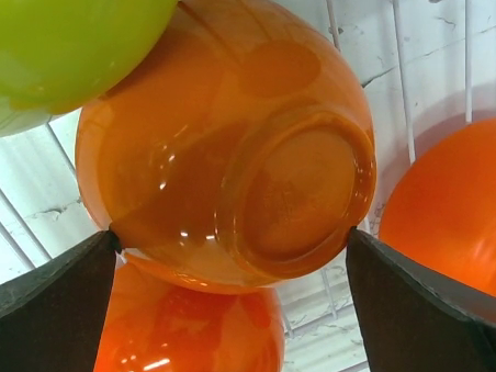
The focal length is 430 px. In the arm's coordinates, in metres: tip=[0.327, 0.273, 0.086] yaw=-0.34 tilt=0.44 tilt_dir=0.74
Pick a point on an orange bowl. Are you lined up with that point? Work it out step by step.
Orange bowl: pixel (489, 210)
Spot straight below the gripper: (229, 243)
Gap right in the picture ≈ 0.124 m
Gap up in the picture ≈ -0.011 m (measured in the arm's xy plane; from this camera angle, the point appears above the landing spot)
Picture right, in the arm's axes = (cos(yaw), sin(yaw)) = (cos(-0.34), sin(-0.34)) = (0.943, -0.333)
Picture up, in the arm's axes = (-sin(yaw), cos(yaw)) = (0.333, 0.943)
Move = gap right × picture right + gap up × picture up = 0.124 × (0.943, -0.333) + (-0.011) × (0.333, 0.943) = (0.113, -0.052) m
Goal = tip + move = (0.327, 0.273) + (0.113, -0.052) = (0.440, 0.221) m
Length of the move = √(0.113² + (-0.052)²) = 0.124 m
Lined up (within 0.02 m)? 0.124 ≥ 0.02, so no
